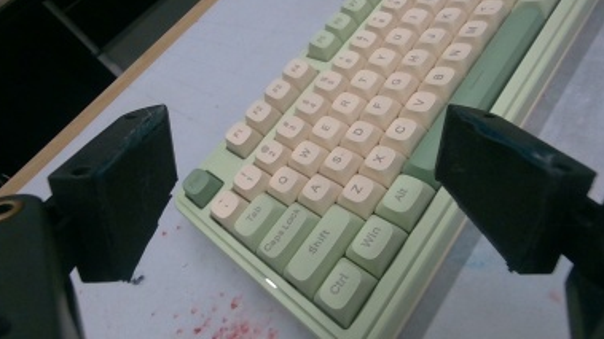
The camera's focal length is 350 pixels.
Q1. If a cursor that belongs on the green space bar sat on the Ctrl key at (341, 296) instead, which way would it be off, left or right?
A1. left

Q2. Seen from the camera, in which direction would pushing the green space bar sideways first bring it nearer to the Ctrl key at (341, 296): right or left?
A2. left

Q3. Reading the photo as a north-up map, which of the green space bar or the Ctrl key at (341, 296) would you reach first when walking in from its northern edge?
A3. the green space bar

